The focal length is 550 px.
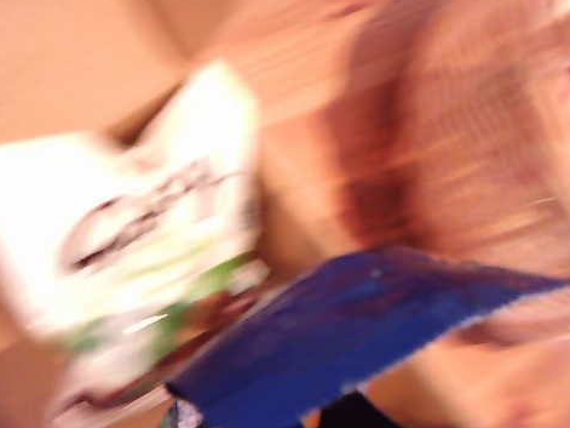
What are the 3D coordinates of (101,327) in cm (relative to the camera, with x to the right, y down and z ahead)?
(-7.0, 4.4, 20.7)

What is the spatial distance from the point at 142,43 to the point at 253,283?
116 mm

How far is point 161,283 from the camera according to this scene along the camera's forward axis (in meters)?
0.213

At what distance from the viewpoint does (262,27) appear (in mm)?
318

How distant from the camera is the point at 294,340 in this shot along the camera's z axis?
0.092 meters

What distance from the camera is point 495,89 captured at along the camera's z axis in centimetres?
22.9

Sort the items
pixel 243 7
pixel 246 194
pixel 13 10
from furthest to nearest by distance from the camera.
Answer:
pixel 243 7
pixel 246 194
pixel 13 10

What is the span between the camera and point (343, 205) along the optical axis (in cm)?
30.9

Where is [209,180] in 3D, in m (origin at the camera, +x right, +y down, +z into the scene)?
(-0.030, -0.013, 0.217)

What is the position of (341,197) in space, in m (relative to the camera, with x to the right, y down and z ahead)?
(0.032, -0.010, 0.310)

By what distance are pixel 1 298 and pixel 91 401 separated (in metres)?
0.061

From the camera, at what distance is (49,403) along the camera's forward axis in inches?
9.24

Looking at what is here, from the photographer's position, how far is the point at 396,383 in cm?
26.2

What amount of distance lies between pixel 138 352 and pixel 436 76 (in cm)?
18.9

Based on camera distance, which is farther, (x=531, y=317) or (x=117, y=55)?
(x=531, y=317)

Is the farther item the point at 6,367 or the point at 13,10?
the point at 6,367

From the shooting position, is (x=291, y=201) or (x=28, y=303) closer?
(x=28, y=303)

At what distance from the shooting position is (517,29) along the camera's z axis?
22.5 centimetres

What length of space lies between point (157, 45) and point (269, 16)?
4.74 inches

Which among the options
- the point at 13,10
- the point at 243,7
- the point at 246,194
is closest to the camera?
the point at 13,10

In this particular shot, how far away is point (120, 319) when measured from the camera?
20.9 cm

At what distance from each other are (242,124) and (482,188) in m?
0.108

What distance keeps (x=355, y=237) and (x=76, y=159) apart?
16.3cm
